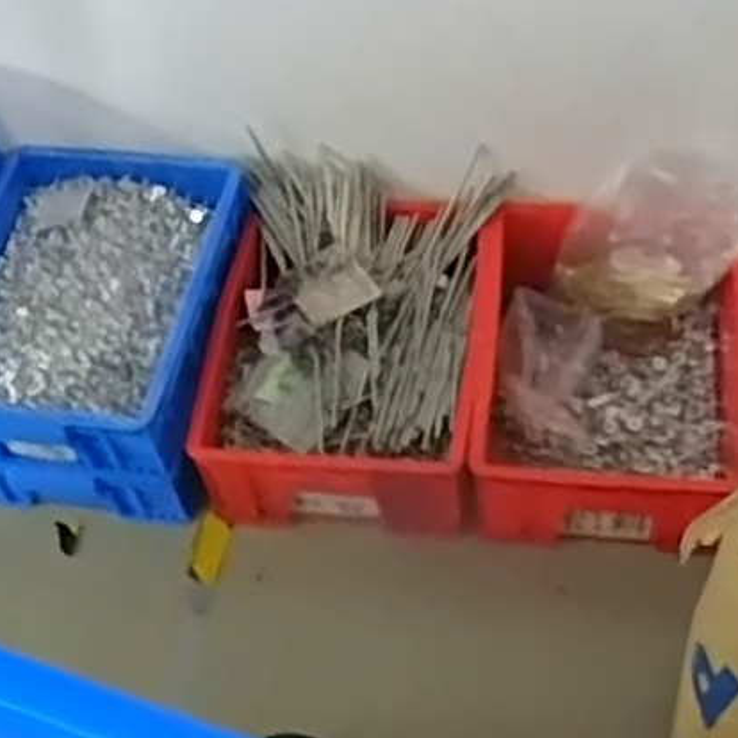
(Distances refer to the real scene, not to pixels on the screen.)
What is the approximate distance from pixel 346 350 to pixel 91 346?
11.50 inches

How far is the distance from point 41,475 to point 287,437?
0.297 metres

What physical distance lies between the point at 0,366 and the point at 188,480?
0.248 meters

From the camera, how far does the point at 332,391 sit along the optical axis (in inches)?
53.52

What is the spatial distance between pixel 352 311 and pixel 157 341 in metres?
0.231

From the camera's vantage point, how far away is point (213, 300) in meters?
1.472

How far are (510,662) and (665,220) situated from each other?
56.4 centimetres

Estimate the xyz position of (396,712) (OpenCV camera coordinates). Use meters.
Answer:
(0.032, 0.399, 1.364)

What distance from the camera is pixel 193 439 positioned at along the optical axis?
1344 mm

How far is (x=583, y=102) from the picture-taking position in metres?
1.504

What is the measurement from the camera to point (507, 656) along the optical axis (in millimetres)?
1349

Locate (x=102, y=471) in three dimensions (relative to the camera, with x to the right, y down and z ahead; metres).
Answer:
(-0.305, 0.118, 1.372)

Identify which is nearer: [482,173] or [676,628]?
[676,628]

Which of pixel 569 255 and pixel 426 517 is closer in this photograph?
pixel 426 517

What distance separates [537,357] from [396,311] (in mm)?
206

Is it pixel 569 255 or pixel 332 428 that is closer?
pixel 332 428

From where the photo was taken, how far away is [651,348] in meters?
1.495

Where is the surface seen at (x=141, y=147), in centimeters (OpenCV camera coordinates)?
(-29.4, -28.7, 158.3)

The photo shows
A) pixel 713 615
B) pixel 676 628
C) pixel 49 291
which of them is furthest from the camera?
pixel 49 291

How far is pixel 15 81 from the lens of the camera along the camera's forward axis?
1537 millimetres

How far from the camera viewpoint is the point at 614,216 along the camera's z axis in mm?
1483

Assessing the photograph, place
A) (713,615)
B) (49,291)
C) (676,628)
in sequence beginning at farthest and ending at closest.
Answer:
(49,291)
(676,628)
(713,615)

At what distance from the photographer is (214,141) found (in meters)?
1.577
